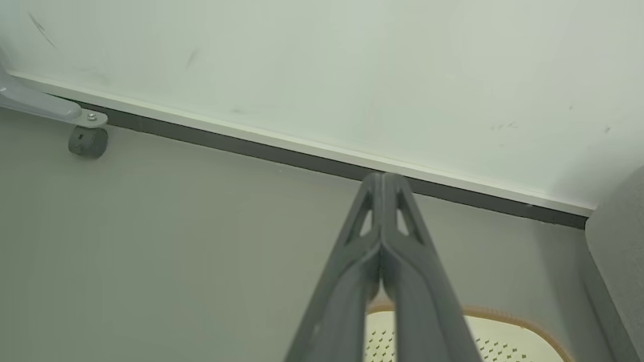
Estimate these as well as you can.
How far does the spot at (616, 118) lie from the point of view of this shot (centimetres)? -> about 62.6 centimetres
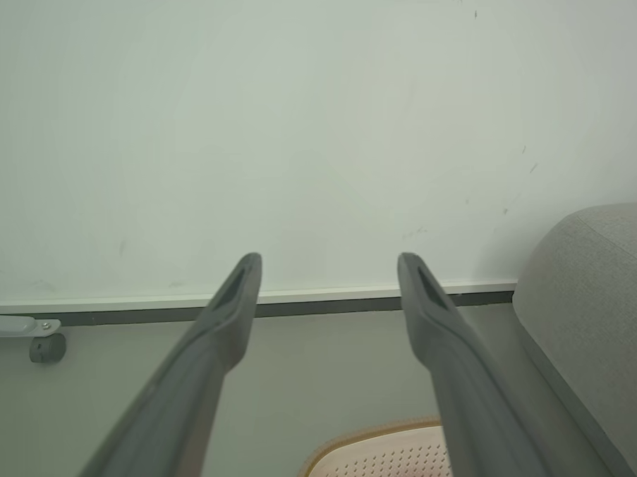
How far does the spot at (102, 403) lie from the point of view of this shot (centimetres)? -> about 57.7 centimetres
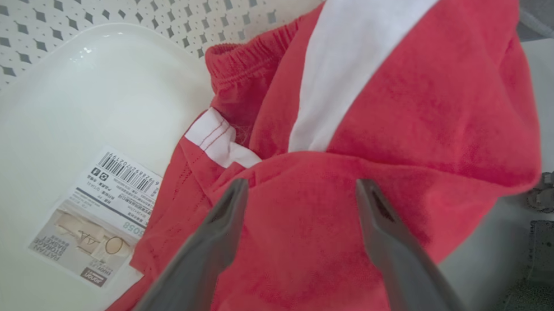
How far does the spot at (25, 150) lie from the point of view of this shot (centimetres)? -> about 20.0 centimetres
